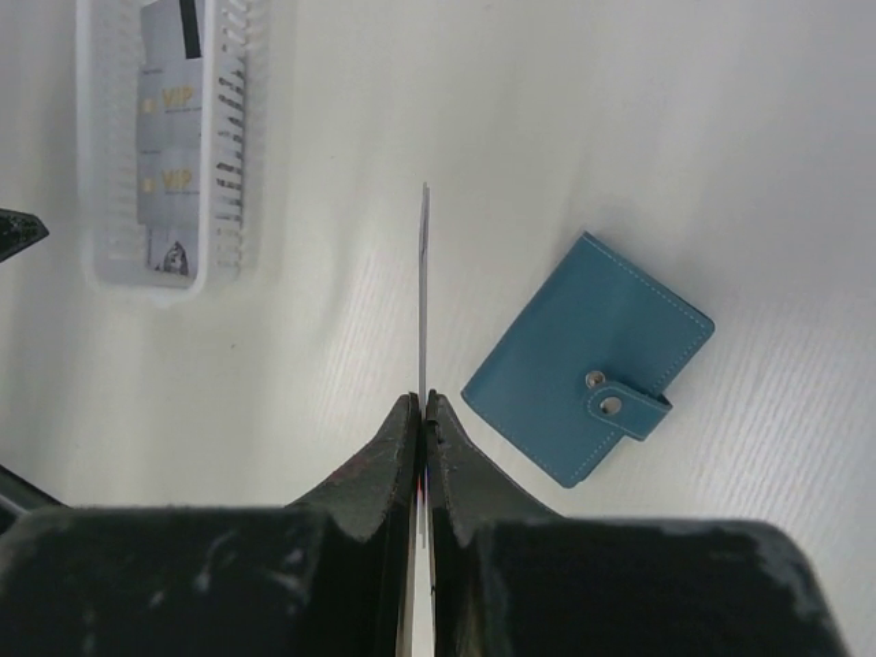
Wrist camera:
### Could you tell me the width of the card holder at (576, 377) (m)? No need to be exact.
0.08 metres

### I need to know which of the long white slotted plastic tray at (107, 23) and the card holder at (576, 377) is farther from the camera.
The long white slotted plastic tray

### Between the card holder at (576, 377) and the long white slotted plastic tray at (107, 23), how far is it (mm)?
380 millimetres

